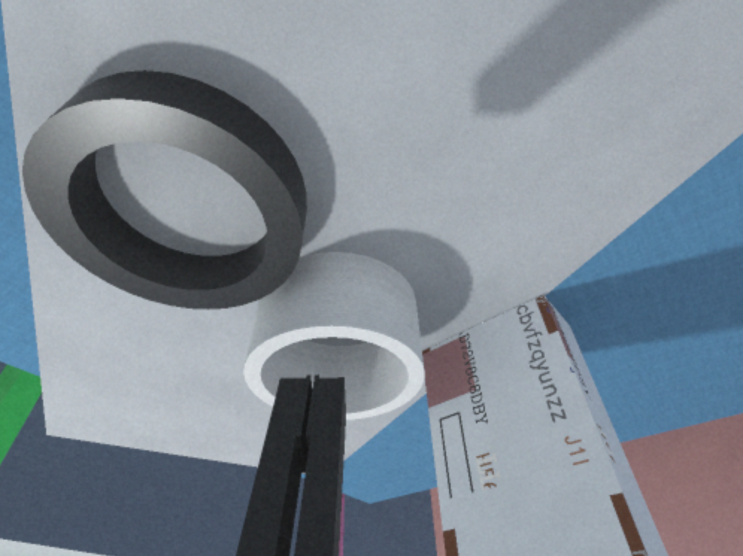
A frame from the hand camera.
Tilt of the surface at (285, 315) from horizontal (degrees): 90
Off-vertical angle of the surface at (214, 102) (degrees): 0
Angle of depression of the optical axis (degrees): 44
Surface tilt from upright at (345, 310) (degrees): 0
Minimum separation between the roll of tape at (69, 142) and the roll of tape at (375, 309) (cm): 0.5
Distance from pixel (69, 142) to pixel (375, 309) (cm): 13.2
